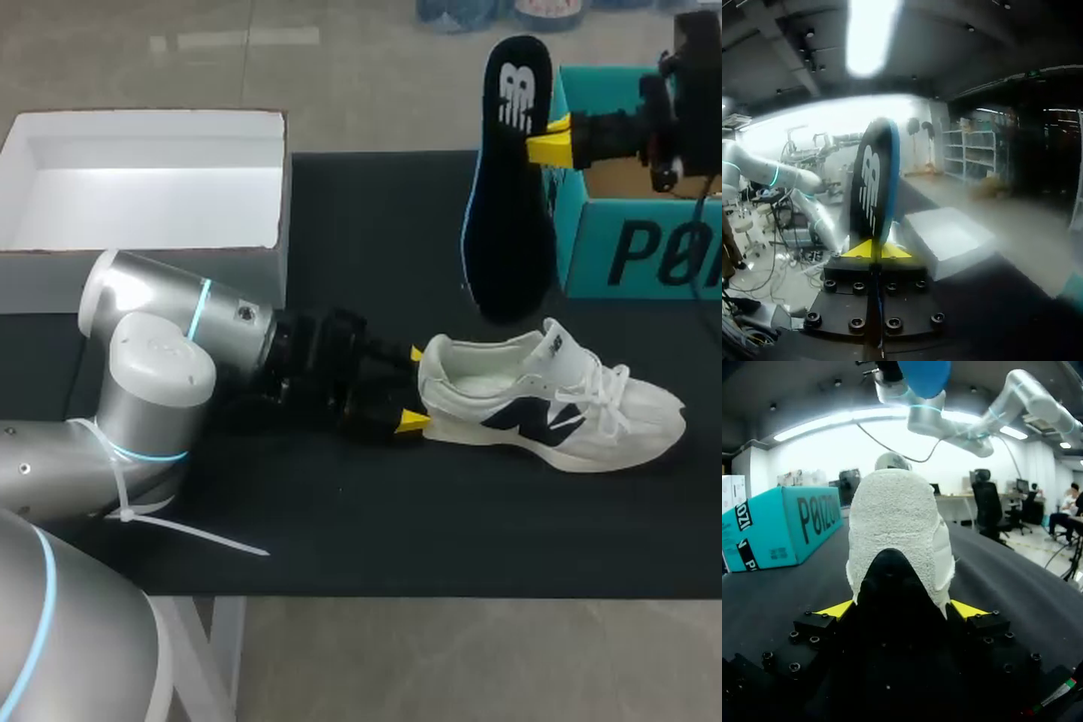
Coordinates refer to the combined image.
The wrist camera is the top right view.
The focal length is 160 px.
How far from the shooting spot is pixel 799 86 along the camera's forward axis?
3.335 metres

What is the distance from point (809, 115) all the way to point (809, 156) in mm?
3130

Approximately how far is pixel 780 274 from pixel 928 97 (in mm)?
5723

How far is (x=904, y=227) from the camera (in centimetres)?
79.9

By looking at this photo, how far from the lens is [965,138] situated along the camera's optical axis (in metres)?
3.941

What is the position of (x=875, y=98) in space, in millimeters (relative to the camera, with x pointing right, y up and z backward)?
(-730, 2454, -4279)

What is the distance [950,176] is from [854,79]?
4.351 meters

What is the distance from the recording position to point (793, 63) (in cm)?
186.2

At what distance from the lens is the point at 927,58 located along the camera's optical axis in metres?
3.036

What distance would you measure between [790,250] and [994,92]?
532.7cm

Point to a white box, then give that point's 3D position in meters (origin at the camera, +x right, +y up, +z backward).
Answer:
(944,237), at (0.170, -0.221, -0.586)

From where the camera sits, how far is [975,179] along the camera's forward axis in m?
3.131

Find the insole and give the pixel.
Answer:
(875,181)

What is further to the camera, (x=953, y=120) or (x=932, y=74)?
(x=953, y=120)

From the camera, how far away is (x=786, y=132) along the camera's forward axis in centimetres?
168.5

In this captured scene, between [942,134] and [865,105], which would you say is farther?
[942,134]

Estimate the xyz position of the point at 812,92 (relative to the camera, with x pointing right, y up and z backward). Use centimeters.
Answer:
(-243.6, 252.7, -341.9)

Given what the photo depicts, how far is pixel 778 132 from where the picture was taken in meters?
3.487

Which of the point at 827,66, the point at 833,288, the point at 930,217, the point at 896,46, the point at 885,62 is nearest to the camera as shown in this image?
the point at 833,288
